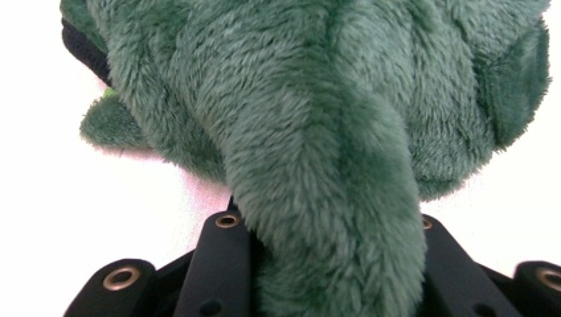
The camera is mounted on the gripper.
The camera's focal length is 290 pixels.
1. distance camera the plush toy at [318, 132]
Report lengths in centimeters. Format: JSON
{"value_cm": 6.5}
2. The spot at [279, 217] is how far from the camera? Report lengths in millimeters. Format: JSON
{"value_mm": 65}
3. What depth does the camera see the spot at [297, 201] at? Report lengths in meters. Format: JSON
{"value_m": 0.064}
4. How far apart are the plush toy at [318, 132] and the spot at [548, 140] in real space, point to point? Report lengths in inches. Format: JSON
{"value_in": 5.7}
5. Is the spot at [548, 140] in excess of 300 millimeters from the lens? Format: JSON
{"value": false}
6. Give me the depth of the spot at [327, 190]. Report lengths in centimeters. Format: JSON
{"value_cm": 6.2}
